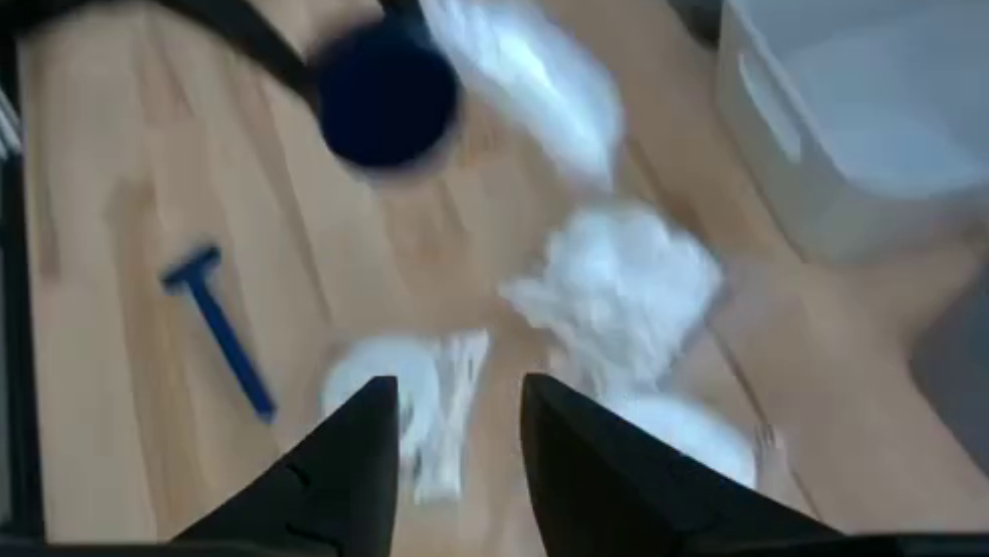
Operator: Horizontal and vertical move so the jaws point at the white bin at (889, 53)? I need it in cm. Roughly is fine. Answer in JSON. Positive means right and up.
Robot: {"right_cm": 24, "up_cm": 6}
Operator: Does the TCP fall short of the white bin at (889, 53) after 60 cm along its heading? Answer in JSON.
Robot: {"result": false}
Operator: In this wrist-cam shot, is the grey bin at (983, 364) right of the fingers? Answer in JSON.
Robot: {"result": true}
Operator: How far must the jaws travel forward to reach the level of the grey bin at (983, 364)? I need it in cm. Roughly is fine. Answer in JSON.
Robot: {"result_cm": 11}
